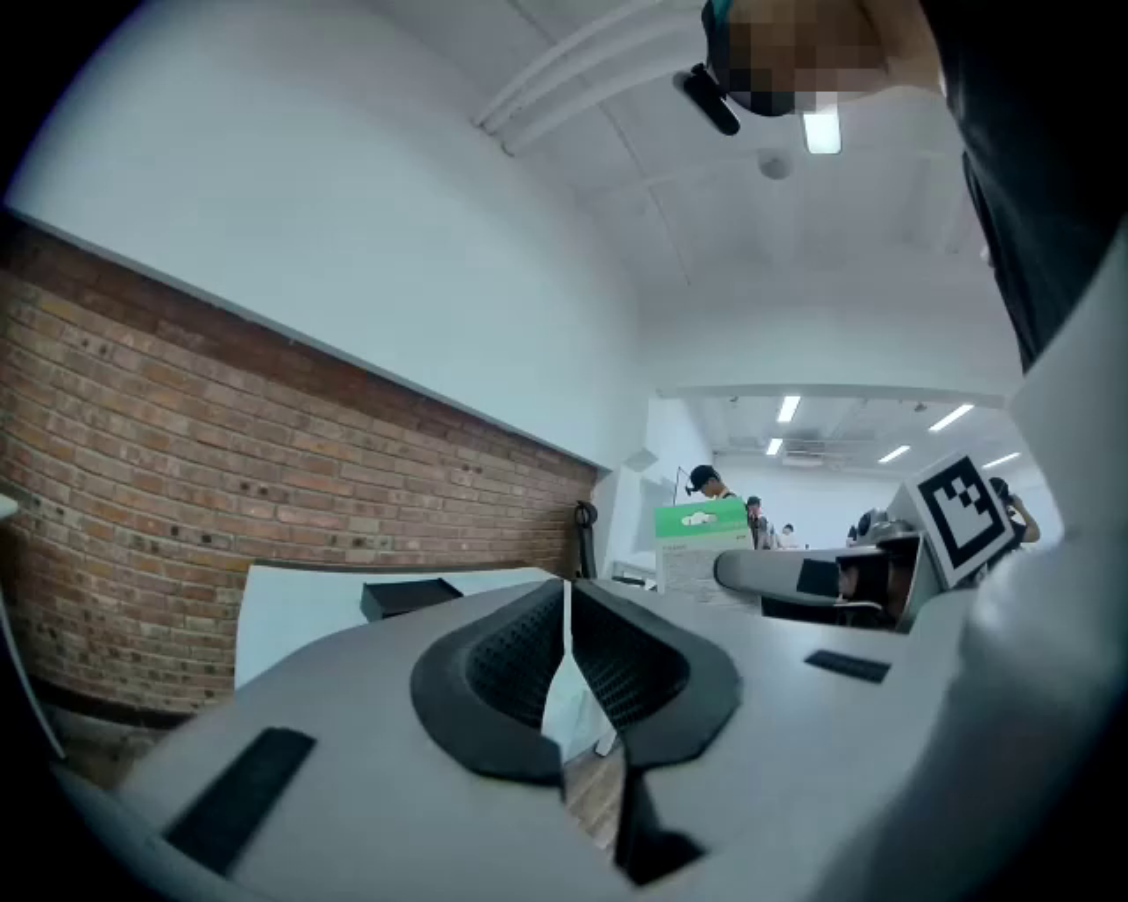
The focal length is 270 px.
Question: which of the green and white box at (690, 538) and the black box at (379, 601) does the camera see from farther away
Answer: black box

